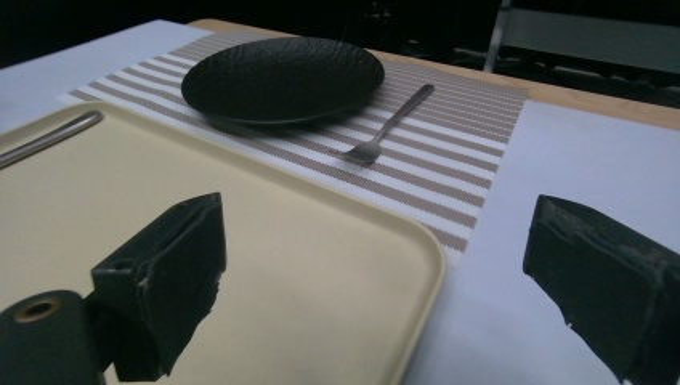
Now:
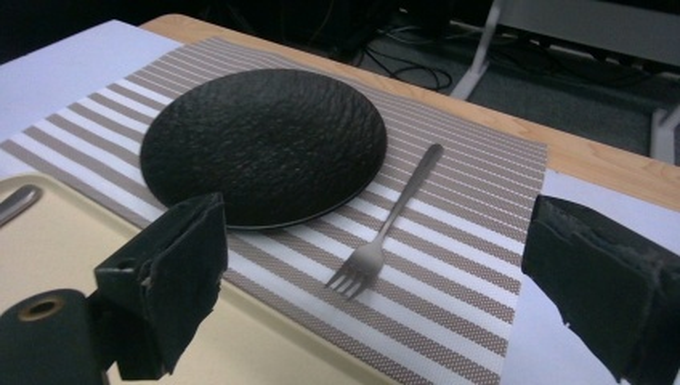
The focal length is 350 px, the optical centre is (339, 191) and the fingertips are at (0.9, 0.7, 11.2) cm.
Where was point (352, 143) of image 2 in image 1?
[355, 81]
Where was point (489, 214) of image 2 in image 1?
[473, 126]
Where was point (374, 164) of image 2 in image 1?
[371, 89]
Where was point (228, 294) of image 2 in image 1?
[251, 166]
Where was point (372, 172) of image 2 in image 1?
[370, 94]
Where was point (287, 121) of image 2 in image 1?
[301, 71]
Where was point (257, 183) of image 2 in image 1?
[275, 106]
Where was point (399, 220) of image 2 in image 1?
[393, 129]
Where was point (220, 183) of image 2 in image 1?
[245, 107]
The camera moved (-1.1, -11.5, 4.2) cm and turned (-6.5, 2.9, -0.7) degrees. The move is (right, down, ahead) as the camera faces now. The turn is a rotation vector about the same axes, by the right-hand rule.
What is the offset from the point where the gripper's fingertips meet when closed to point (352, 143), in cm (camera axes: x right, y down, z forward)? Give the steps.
Same point in image 1: (355, 81)
Lens distortion: small
Corrected for the turn = (355, 81) rotated by (6.5, -2.9, 0.7) degrees = (339, 36)
Parallax in y = 36 − 143 = -107 px
Pixels from centre = 36 − 191 = -155 px
Depth = (focal length × move down − pixels from centre × move ahead) / parallax = (350 × (-11.5) − (-155) × 4.2) / (-107) = (-4025 − (-651)) / (-107) = -3374 / (-107) = 31.5 cm
Right of the camera = (x − centre x) × depth / focal length = (352 − 339) × 31.5 / 350 = 1.2 cm
Down from the camera = (y − centre y) × depth / focal length = (143 − 191) × 31.5 / 350 = -4.3 cm
Offset = (right, down, depth) − fingertips = (1.2, -4.3, 31.5) − (0.9, 0.7, 11.2) = (0.3, -5.0, 20.3) cm
Would closing now pinch that exact spot? no
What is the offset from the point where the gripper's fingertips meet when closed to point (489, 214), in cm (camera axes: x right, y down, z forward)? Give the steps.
Same point in image 1: (473, 126)
Lens distortion: small
Corrected for the turn = (473, 126) rotated by (6.5, -2.9, 0.7) degrees = (457, 87)
Parallax in y = 87 − 214 = -127 px
Pixels from centre = 87 − 191 = -104 px
Depth = (focal length × move down − pixels from centre × move ahead) / parallax = (350 × (-11.5) − (-104) × 4.2) / (-127) = (-4025 − (-436.8)) / (-127) = -3588.2 / (-127) = 28.3 cm
Right of the camera = (x − centre x) × depth / focal length = (489 − 339) × 28.3 / 350 = 12.1 cm
Down from the camera = (y − centre y) × depth / focal length = (214 − 191) × 28.3 / 350 = 1.9 cm
Offset = (right, down, depth) − fingertips = (12.1, 1.9, 28.3) − (0.9, 0.7, 11.2) = (11.2, 1.2, 17.1) cm
Would closing now pinch that exact spot? no
